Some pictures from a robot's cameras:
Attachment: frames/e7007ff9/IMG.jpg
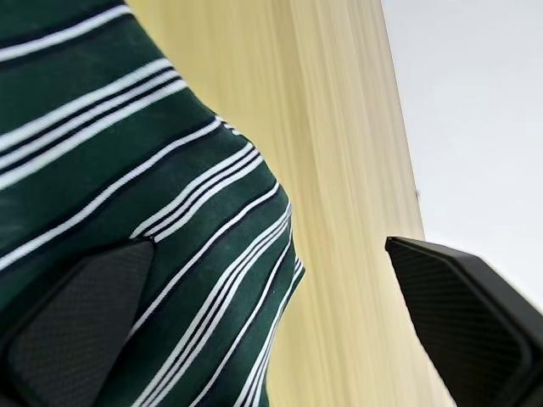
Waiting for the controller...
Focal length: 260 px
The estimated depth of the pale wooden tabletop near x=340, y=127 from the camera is 27.7 centimetres.
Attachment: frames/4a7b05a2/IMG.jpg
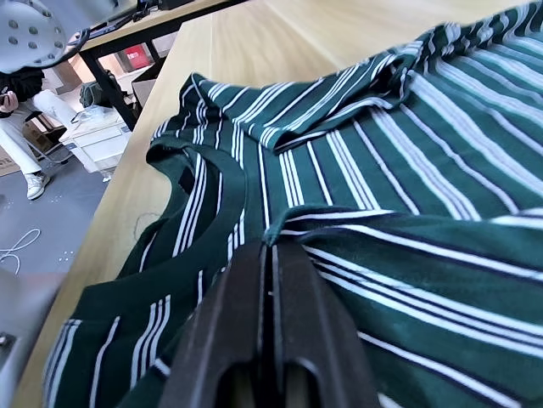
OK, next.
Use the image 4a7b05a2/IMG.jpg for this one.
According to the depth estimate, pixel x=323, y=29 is 36.6 centimetres from the camera.
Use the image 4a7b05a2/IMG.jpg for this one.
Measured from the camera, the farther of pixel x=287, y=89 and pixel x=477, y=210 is pixel x=287, y=89.
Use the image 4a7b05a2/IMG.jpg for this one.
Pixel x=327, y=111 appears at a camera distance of 19.3 centimetres.
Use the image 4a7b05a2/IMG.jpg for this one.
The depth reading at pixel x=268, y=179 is 16.9 centimetres.
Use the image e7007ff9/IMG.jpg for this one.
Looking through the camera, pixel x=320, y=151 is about 22.8 centimetres away.
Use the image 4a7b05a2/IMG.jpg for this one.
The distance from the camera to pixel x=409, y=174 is 14.6 centimetres.
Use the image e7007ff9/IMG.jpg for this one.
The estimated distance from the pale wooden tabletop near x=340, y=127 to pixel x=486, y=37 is 50.6 centimetres.
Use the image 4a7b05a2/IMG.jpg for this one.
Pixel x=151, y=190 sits 19.5 centimetres from the camera.
